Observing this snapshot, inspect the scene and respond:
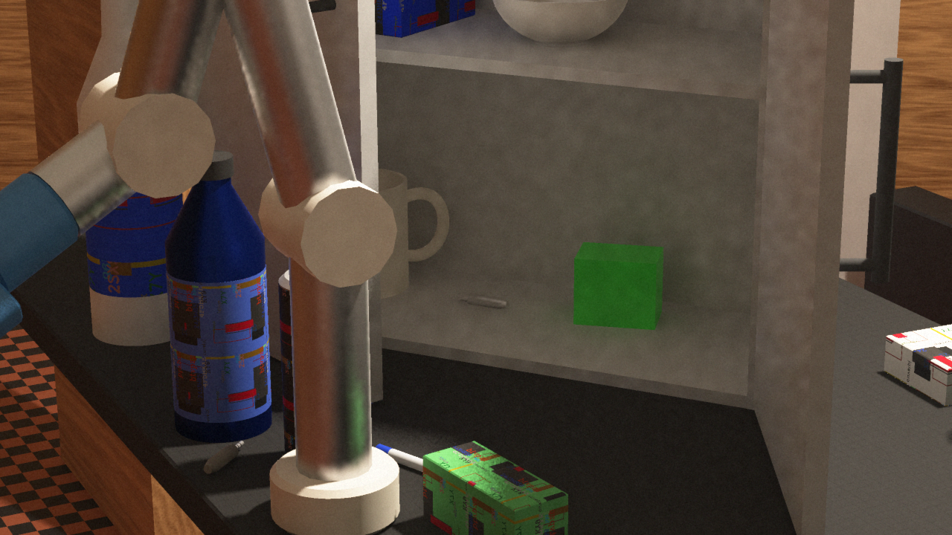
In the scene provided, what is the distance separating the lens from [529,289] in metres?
1.651

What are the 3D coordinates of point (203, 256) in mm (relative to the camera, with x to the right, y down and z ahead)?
(-182, -7, 1336)

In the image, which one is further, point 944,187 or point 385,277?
point 944,187

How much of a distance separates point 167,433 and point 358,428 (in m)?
0.217

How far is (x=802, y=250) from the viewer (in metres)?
1.206

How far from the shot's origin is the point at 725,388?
4.738 feet

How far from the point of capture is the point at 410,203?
1.695 m

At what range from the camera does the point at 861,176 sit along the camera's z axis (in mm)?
3591

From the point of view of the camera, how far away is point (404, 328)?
1564 mm

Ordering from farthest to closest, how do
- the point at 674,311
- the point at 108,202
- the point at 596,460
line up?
the point at 674,311, the point at 596,460, the point at 108,202

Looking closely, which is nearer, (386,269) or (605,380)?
(605,380)

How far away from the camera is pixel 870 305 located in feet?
5.377

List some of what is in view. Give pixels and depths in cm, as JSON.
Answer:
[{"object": "box", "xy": [489, 495], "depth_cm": 119.6}, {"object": "block", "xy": [618, 285], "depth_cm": 155.3}]

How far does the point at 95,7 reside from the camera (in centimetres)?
252.5

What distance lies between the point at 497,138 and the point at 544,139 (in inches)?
1.67

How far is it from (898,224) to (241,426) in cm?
211.1

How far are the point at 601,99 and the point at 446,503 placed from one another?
1.528ft

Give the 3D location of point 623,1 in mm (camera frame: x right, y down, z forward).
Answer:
(109, -197, 1480)
